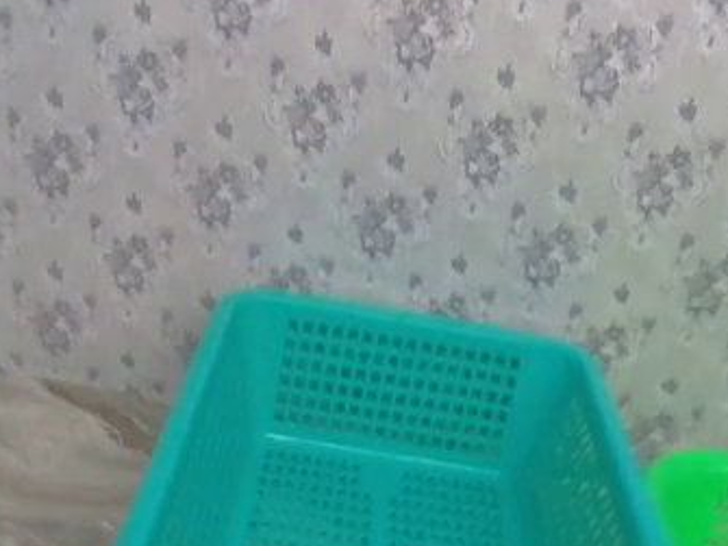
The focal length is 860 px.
Say the depth of the surface at [461, 107]. No need to be exact. Spell it out. twenty-two inches
Depth of the surface at [161, 405] from the viewer? No need to be exact. Spell it out. twenty-five inches
Measure how far the surface at [161, 405] and the surface at [279, 451] are from each other. No need to be exact. Spell it out. four inches
Looking at this photo, what's the depth of the surface at [66, 7]? No need to be exact. Spell it out. twenty-two inches
